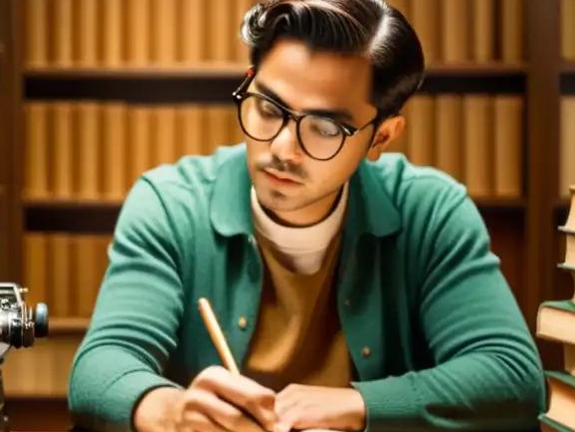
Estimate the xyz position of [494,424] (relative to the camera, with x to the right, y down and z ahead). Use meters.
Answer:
(0.27, 0.27, 1.65)

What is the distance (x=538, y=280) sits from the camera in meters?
3.62

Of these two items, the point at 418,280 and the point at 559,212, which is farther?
the point at 559,212

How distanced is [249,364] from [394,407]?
415mm

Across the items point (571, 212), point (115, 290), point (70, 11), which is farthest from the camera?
point (70, 11)

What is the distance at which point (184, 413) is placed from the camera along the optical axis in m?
1.38

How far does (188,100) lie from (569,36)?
1.12 metres

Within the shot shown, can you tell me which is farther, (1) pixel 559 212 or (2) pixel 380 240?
(1) pixel 559 212

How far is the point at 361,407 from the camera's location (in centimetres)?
157

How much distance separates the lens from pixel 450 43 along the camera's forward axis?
357 cm

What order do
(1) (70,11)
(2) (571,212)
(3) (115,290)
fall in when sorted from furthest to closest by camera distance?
(1) (70,11) → (3) (115,290) → (2) (571,212)

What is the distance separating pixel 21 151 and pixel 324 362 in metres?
1.83

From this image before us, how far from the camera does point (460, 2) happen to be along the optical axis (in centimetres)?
356

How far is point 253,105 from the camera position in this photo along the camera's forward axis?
173 centimetres

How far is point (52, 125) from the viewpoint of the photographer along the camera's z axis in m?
3.55

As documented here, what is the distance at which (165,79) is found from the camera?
3775 millimetres

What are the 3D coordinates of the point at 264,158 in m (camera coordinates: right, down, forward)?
(-0.03, -0.08, 1.71)

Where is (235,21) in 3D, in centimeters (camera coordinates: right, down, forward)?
(-15, -54, 354)

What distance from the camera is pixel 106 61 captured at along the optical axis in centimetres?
355

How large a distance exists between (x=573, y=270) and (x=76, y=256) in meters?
2.33

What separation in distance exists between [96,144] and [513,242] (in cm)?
124

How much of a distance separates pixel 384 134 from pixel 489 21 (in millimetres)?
1824

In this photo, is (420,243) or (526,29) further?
(526,29)
